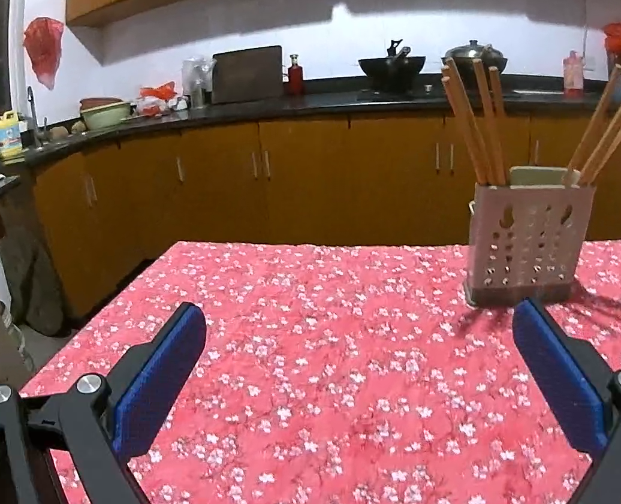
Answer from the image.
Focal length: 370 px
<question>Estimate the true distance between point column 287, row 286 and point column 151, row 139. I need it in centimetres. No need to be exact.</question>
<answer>About 142 centimetres.</answer>
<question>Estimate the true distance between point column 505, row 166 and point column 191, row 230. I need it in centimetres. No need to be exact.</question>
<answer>About 162 centimetres.</answer>
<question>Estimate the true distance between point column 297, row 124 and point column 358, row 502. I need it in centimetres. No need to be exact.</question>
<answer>About 139 centimetres.</answer>
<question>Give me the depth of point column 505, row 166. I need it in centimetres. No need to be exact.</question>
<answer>30 centimetres from the camera.</answer>
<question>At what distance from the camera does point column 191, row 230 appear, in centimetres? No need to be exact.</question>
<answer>It's about 173 centimetres away.</answer>
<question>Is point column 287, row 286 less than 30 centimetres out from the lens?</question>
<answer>no</answer>
